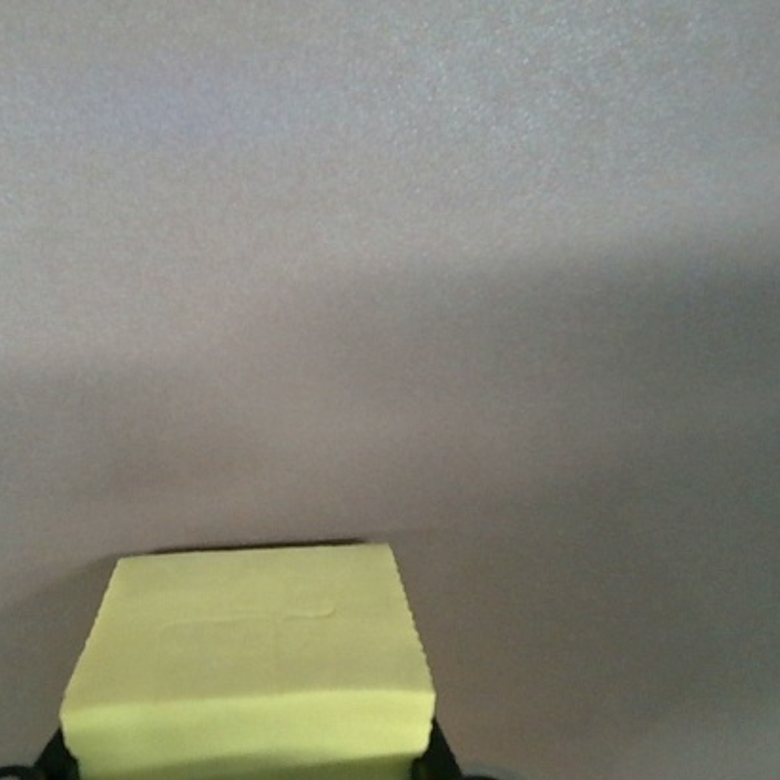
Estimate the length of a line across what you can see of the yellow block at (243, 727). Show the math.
True size ≈ 6.3 cm
Endpoints: (63, 727), (429, 727)
Size in pixels = 429 − 63 = 366 px
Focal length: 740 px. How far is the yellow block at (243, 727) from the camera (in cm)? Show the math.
Depth = focal length × true size ÷ size in pixels = 740 × 6.3 ÷ 366 = 12.7 cm
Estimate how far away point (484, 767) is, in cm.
20.7
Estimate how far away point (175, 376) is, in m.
0.168
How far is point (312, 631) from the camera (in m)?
0.143
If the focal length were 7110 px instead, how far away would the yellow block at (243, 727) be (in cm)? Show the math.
Depth = focal length × true size ÷ size in pixels = 7110 × 6.3 ÷ 366 = 122.4 cm
